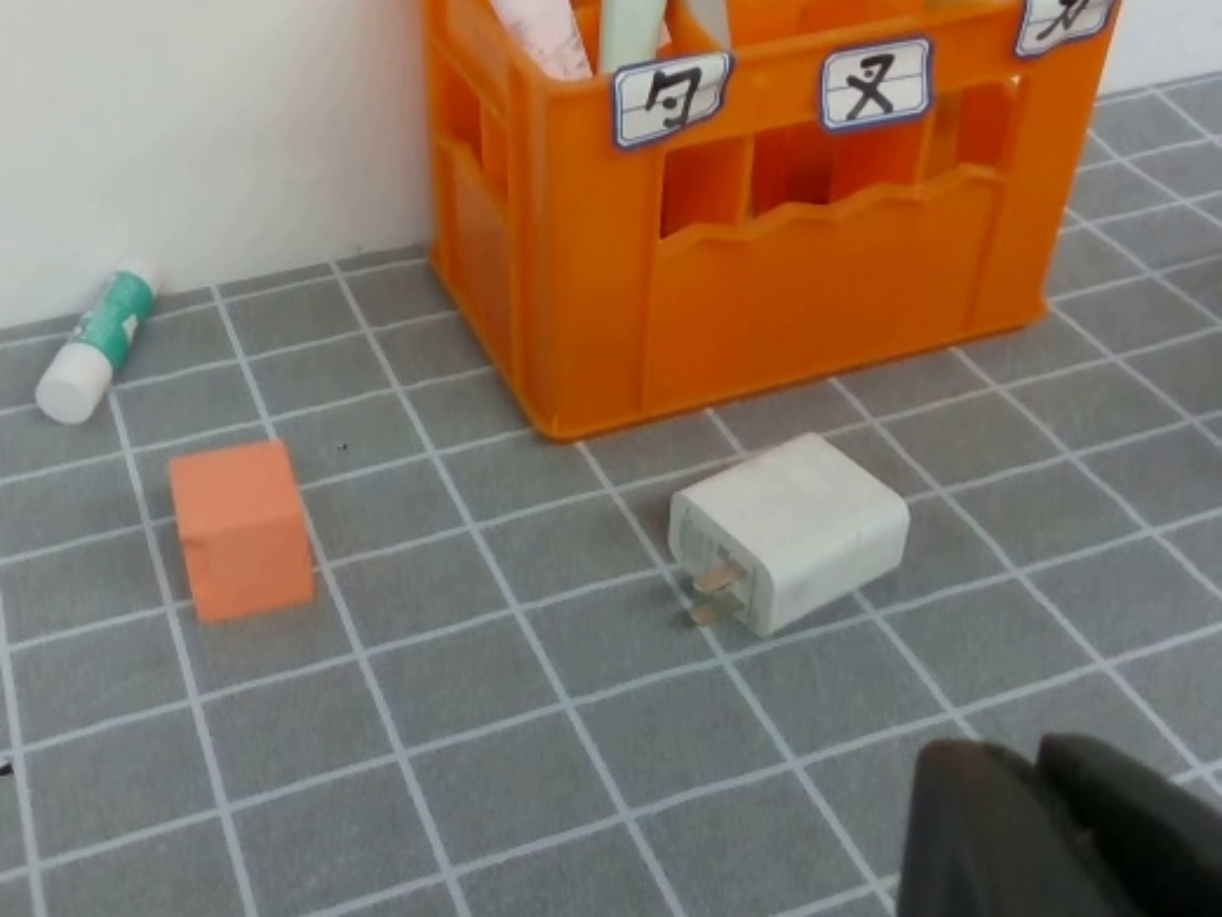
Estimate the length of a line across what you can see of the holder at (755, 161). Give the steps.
Physical size: about 22.7 cm
Edge pixels: (434, 182), (1087, 129)
Size in pixels = sqrt((1087 - 434)^2 + (182 - 129)^2) = 655 px
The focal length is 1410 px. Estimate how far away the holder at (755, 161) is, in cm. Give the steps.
Distance = focal length * physical size / size in pixels = 1410 * 22.7 / 655 = 48.9 cm
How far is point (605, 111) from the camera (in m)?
0.406
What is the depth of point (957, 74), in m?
0.443
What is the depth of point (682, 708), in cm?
39.8
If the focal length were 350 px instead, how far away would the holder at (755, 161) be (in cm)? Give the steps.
Distance = focal length * physical size / size in pixels = 350 * 22.7 / 655 = 12.1 cm
